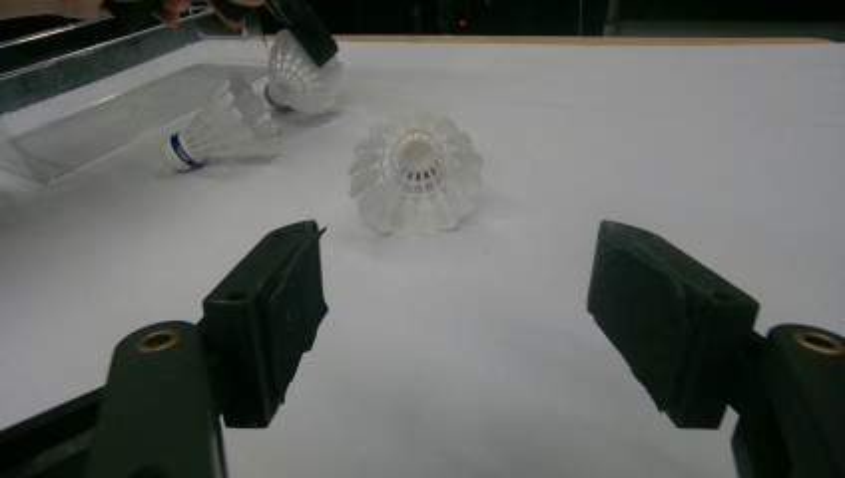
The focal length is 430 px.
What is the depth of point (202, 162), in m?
0.309
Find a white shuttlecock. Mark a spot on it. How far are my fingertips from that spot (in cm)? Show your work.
Where the fingertips would meet: at (455, 272), depth ≈ 11.2 cm
White shuttlecock: at (415, 172), depth ≈ 22.4 cm
Ahead = object depth − fingertip depth = 22.4 − 11.2 = 11.2 cm
Right of the fingertips ≈ -1.2 cm
Down from the fingertips ≈ -4.3 cm
Distance = √(ahead² + right² + down²) = √(11.2² + (-1.2)² + (-4.3)²) = 12.1 cm
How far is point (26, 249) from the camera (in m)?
0.257
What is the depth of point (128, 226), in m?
0.263
